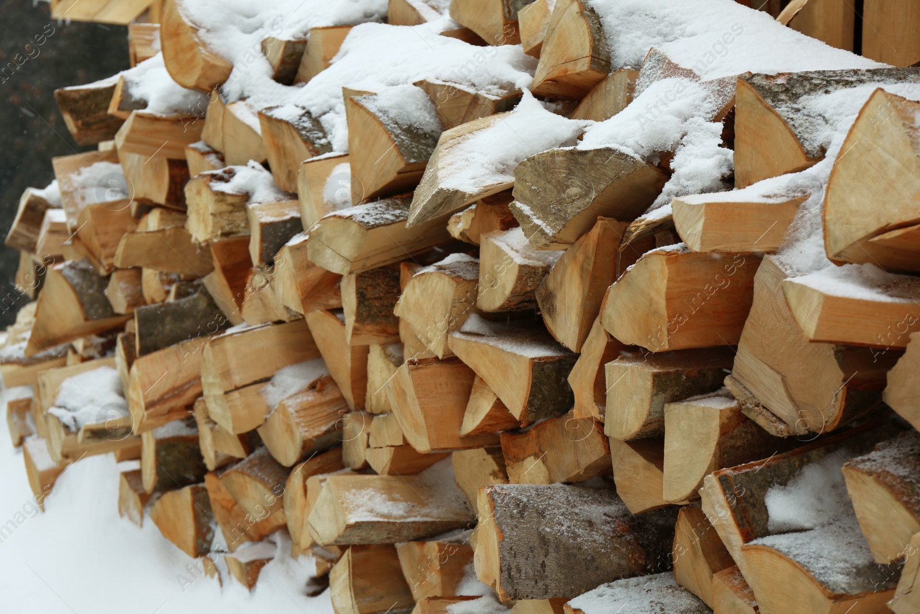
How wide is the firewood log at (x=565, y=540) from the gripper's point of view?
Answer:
roughly 0.14 m
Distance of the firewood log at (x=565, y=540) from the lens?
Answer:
1.51 m.
